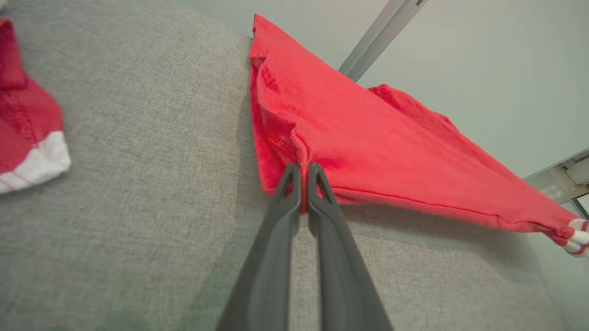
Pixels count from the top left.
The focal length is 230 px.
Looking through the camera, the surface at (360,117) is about 229 mm away.
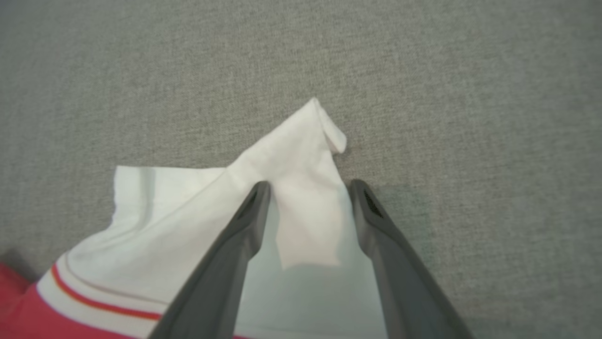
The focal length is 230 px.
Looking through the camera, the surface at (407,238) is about 93 mm away.
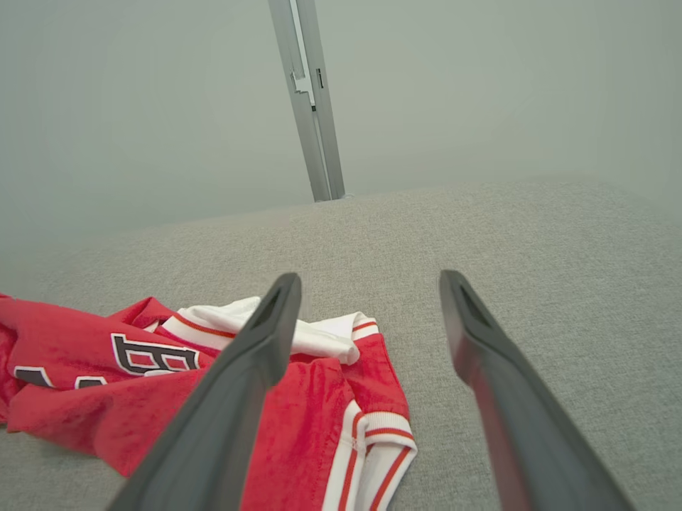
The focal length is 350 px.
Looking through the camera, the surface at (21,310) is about 271 mm away.
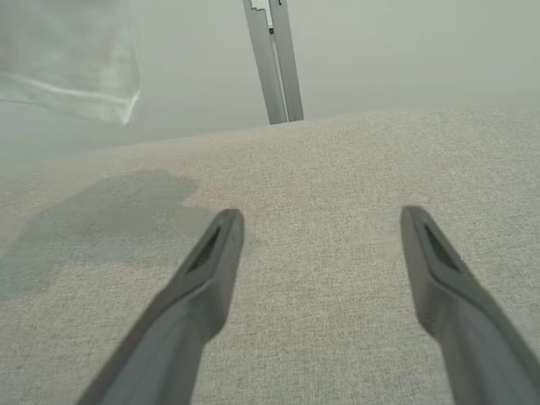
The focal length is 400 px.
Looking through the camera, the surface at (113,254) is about 335 mm away.
